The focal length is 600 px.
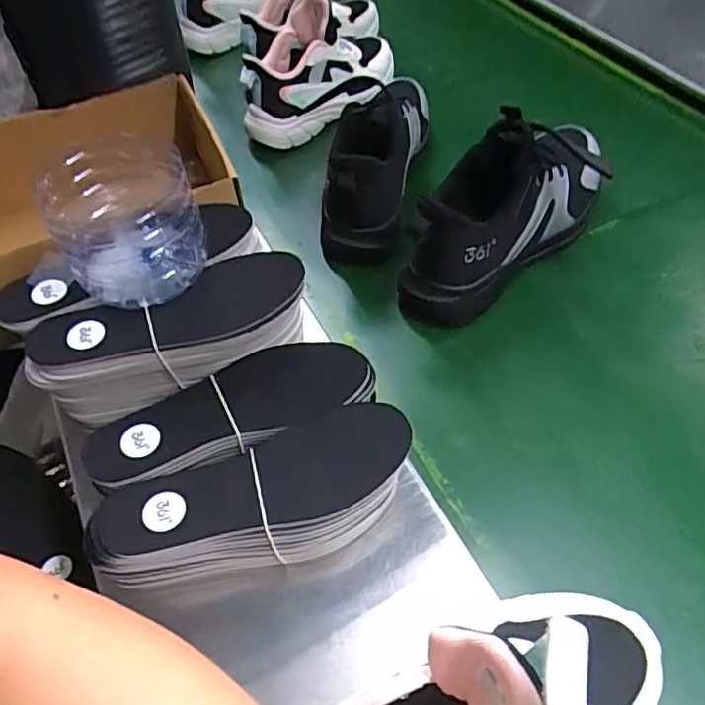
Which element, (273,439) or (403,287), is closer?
(273,439)

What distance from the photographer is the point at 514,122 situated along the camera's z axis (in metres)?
0.518

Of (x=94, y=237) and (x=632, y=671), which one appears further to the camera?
(x=94, y=237)

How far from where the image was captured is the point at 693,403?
50.6cm

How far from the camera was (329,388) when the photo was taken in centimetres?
44.4

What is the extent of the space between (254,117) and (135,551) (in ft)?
1.683

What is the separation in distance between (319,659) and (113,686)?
0.204 m

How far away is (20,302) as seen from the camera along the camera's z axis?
47.1 cm

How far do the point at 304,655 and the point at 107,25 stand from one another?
627 mm

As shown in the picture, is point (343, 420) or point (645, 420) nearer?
point (343, 420)

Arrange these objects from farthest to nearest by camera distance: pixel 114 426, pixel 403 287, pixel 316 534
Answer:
pixel 403 287
pixel 114 426
pixel 316 534

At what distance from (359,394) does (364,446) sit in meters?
0.044

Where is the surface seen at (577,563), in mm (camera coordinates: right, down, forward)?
(161, 151, 432)

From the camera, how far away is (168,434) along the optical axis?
43.6 centimetres

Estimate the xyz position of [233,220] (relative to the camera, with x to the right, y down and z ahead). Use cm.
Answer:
(-10.1, -11.2, 51.5)

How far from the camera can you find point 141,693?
0.678 feet

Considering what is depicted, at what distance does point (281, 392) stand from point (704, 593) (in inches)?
12.80

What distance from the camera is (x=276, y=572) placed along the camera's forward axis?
0.425 metres

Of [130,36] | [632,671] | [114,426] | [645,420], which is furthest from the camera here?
[130,36]

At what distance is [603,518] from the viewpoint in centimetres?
44.9

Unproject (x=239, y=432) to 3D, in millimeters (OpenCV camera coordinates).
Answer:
(-80, 57, 429)

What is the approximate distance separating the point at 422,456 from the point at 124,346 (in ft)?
0.796

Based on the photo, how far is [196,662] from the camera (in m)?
0.227
